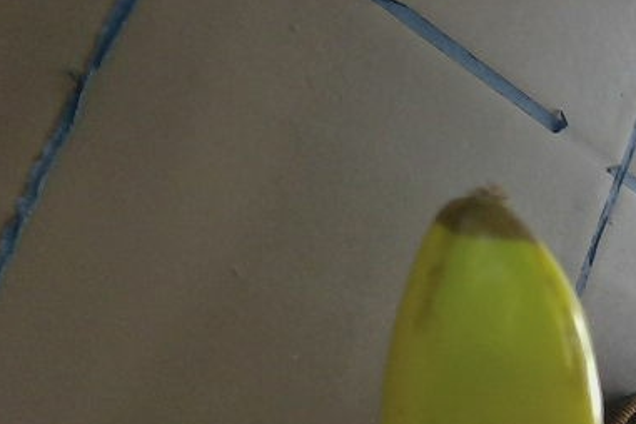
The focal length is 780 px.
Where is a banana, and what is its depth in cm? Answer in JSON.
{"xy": [491, 399], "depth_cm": 11.9}
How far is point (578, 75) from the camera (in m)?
0.508
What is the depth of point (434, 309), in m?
0.127
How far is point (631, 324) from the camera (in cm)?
58.3
